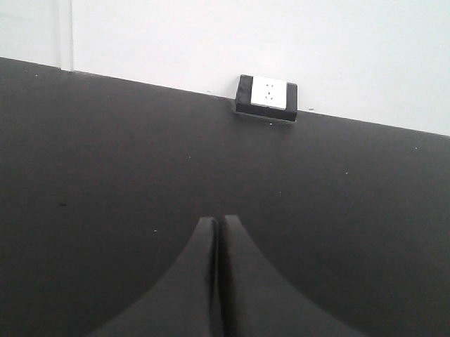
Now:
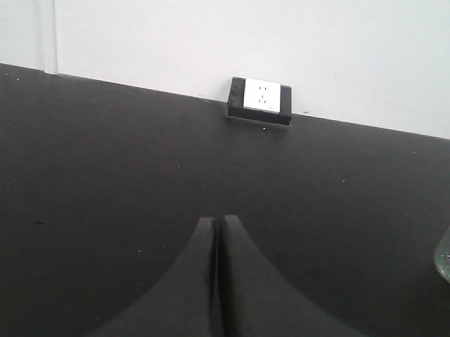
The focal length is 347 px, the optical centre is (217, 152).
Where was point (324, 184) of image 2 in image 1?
[327, 177]
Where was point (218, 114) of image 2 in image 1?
[226, 110]
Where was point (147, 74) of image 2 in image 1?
[158, 71]
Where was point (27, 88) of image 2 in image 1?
[45, 84]
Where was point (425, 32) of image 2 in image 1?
[429, 32]
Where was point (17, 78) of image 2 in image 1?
[36, 75]
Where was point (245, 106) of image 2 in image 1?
[252, 102]
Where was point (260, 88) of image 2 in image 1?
[267, 85]
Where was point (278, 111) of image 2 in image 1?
[284, 107]
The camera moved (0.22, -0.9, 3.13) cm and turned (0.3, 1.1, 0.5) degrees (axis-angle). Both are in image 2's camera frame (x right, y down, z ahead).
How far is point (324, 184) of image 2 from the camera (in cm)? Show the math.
Match in image 1: (327, 177)
Lens distortion: small
Without the rotation = (327, 177) rotated by (-0.3, -1.1, -0.5) degrees = (320, 178)
Parallax in y = 178 − 184 = -6 px, too small to triangulate
Depth ≈ 59.4 cm
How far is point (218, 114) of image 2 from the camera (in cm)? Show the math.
Match in image 1: (226, 110)
Lens distortion: small
Without the rotation = (226, 110) rotated by (-0.3, -1.1, -0.5) degrees = (219, 112)
Parallax in y = 112 − 114 = -2 px, too small to triangulate
Depth ≈ 78.0 cm
